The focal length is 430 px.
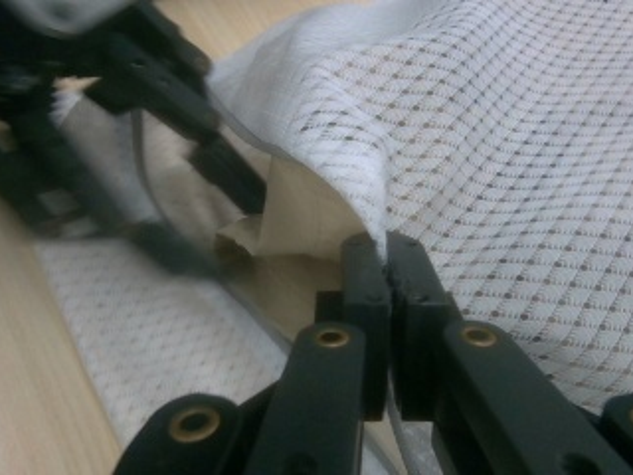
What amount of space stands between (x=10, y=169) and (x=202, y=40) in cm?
19.7

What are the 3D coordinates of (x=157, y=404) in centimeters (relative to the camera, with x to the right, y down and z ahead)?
(-6.8, 7.2, 18.8)

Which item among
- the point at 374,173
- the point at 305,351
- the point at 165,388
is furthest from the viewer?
the point at 165,388

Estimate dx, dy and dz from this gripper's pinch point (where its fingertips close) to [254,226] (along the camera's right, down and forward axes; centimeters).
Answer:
(-4.2, -1.1, 8.2)

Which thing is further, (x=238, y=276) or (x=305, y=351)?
(x=238, y=276)

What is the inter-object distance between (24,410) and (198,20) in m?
0.26

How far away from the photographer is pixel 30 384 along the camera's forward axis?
0.19 meters

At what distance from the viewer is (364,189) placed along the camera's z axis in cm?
9.6

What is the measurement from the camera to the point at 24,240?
218 mm

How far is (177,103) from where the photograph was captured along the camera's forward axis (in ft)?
0.56

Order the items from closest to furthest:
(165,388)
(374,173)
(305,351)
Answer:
(305,351) → (374,173) → (165,388)

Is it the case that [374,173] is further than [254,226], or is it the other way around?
[254,226]

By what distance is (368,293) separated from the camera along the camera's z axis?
7.9 centimetres

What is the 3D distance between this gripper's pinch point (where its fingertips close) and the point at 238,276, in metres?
0.12

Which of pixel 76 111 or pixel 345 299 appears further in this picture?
pixel 76 111

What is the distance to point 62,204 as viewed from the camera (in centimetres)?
14.6

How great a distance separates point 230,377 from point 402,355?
0.14 metres

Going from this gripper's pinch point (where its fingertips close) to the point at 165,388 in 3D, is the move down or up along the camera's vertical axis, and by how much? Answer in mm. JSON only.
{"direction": "down", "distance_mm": 60}

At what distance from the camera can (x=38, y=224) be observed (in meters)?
0.14

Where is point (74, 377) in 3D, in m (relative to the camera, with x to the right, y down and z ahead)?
(-0.106, 0.061, 0.193)

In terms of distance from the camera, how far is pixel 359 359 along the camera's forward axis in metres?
0.06

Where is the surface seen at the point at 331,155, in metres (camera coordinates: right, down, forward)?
(0.003, -0.019, 0.098)

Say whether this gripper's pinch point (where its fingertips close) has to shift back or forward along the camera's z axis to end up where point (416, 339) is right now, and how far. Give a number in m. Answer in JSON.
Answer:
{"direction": "back", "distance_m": 0.037}

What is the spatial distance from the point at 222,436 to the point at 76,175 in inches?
4.86

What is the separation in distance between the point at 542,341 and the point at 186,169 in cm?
19.4

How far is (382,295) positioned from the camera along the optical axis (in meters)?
0.08

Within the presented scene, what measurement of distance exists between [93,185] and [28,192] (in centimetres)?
1.9
